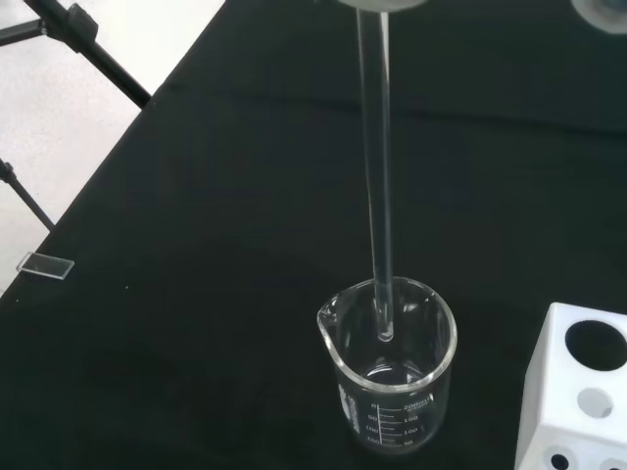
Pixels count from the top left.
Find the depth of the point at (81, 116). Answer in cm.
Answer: It's roughly 191.5 cm from the lens.
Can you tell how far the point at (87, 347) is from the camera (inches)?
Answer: It's roughly 17.4 in from the lens.
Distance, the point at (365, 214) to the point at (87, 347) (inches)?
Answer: 9.3 in or so.
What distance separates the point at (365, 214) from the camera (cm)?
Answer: Looks like 49.6 cm.
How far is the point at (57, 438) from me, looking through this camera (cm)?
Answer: Close to 39.8 cm.
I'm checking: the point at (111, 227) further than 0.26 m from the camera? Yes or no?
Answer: Yes.
